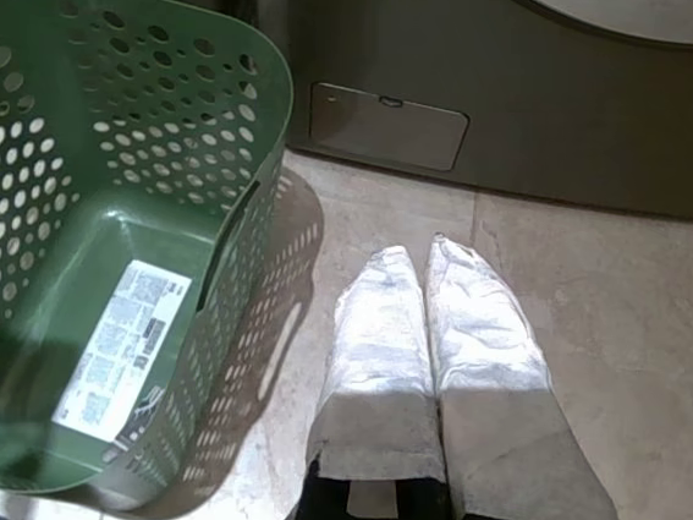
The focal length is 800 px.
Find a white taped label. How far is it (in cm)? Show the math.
Pixel: (99, 398)
Endpoints: (82, 432), (164, 269)
Size in pixels = √((164 - 82)² + (432 - 269)²) = 182 px
True size ≈ 19.2 cm
Depth = focal length · true size / size in pixels = 800 · 19.2 / 182 = 84.4 cm
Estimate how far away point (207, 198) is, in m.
0.863
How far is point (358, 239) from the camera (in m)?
0.910
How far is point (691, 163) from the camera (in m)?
0.821
